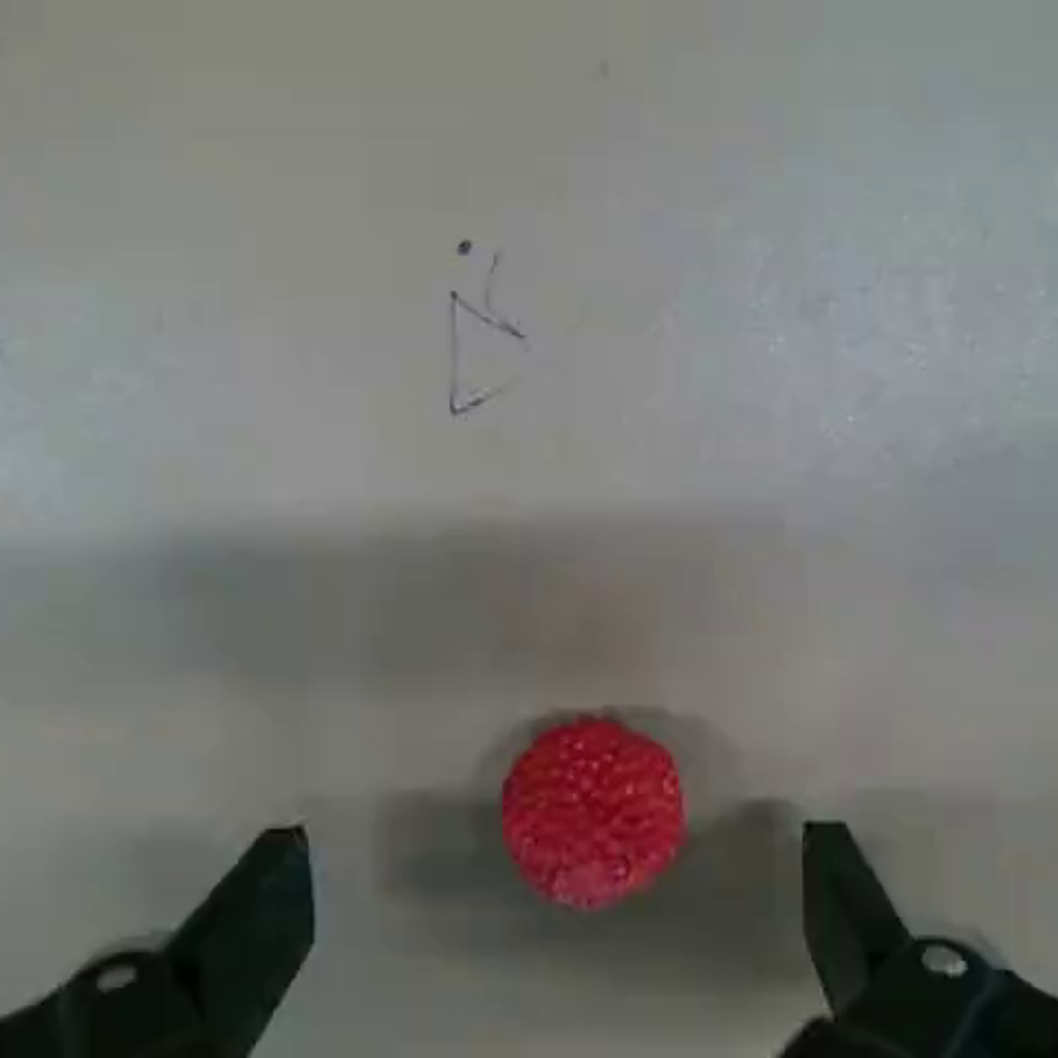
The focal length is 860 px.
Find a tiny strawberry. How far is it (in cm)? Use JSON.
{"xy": [594, 807], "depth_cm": 14.2}
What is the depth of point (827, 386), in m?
0.154
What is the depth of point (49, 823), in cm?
16.5
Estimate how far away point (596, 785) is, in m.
0.143
